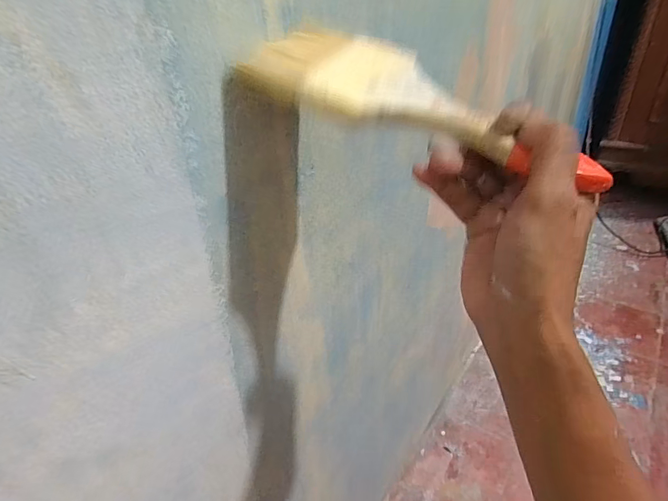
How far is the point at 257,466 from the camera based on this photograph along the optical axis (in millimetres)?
385

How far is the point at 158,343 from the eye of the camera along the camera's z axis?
0.860ft

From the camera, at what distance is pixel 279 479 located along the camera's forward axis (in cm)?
42.2

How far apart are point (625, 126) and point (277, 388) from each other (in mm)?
1655

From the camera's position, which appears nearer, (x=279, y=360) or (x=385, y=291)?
(x=279, y=360)

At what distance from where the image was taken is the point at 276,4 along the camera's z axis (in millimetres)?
268

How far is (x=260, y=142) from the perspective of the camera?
0.942ft

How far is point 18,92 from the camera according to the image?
17.2 cm

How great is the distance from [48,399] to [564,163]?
281 mm

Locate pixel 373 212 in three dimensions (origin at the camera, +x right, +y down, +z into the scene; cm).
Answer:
(4.2, -4.0, 44.1)

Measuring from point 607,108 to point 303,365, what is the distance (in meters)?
1.650

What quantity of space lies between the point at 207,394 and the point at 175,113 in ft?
0.649

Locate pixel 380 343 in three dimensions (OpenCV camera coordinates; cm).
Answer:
(5.9, 11.9, 53.2)

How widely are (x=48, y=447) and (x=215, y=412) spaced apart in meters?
0.117

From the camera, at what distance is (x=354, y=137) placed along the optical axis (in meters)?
0.370

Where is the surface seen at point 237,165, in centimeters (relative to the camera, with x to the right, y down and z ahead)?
(-6.4, -5.6, 27.7)

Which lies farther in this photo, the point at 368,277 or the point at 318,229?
the point at 368,277

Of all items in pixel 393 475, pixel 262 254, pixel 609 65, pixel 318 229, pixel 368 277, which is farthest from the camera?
pixel 609 65

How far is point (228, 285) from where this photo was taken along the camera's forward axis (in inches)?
11.69

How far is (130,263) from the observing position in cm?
23.3

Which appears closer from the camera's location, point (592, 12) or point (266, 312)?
point (266, 312)

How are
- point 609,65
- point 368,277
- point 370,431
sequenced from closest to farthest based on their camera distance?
point 368,277, point 370,431, point 609,65

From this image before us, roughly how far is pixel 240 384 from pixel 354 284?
16.3 cm
